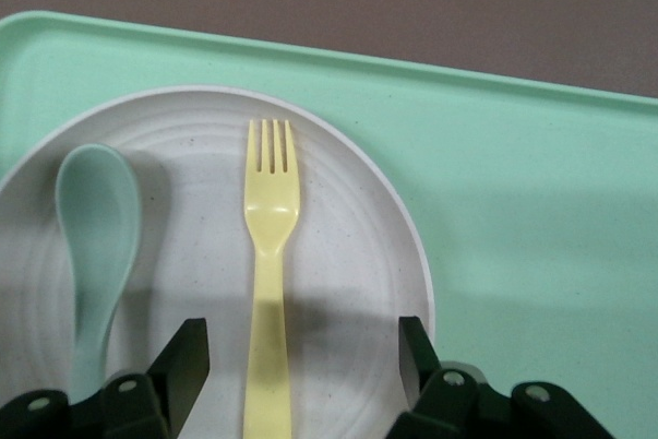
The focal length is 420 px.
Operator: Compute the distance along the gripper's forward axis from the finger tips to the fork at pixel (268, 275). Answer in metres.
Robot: The fork at pixel (268, 275) is 0.028 metres ahead.
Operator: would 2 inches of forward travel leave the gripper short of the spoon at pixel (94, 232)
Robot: no
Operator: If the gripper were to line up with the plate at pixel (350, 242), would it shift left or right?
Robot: For the plate at pixel (350, 242), it's right.
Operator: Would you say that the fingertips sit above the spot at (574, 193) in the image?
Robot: No.
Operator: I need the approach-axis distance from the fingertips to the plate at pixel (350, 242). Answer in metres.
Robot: 0.038 metres forward.
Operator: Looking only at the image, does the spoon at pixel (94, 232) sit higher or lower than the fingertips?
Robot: In the image, the spoon at pixel (94, 232) appears higher than the fingertips.
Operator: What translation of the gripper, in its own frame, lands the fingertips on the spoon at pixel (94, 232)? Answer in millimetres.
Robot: The gripper should go 91 millimetres left, 34 millimetres up and 22 millimetres forward.
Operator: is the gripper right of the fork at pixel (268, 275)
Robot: yes
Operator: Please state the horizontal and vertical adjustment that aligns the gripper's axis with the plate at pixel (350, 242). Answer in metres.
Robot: In gripper coordinates, pointing the fingers straight at the plate at pixel (350, 242) calls for a shift of 0.020 metres right and 0.025 metres up.
